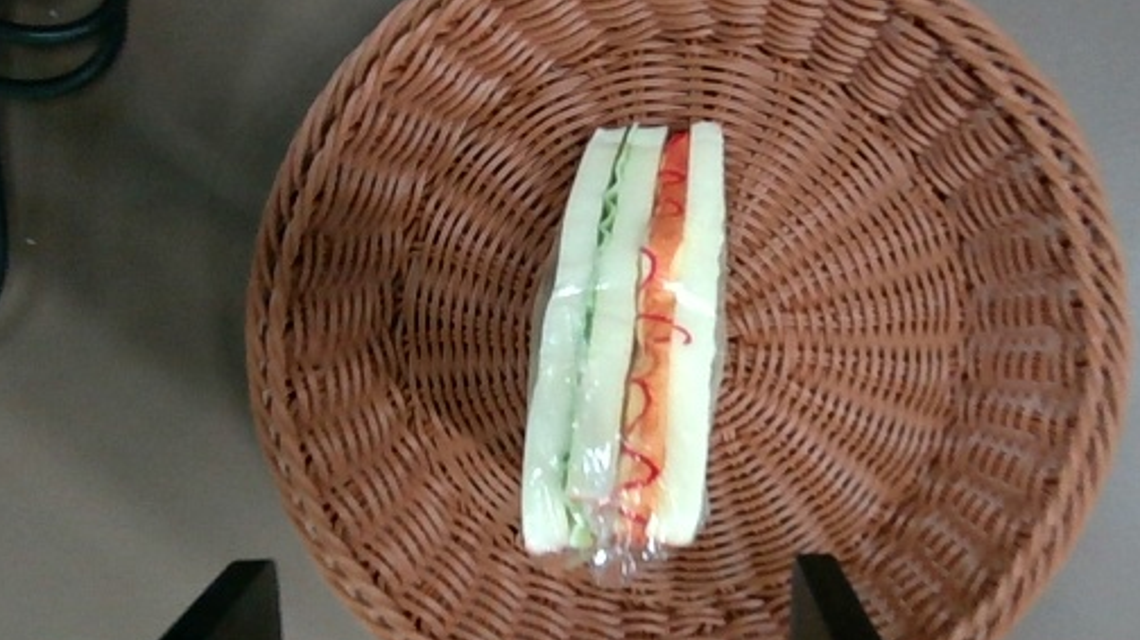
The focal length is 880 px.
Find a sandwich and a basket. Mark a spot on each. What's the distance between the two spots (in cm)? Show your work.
Sandwich: pixel (627, 340), depth ≈ 25.1 cm
Basket: pixel (917, 295), depth ≈ 32.3 cm
Offset across the image ≈ 10.6 cm
Depth offset = 32.3 - 25.1 = 7.2 cm
Total distance = √(offset across the image² + depth offset²) = √(10.6² + 7.2²) = 12.8 cm
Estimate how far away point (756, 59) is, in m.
0.318
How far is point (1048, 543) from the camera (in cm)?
29.4
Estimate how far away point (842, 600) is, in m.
0.131
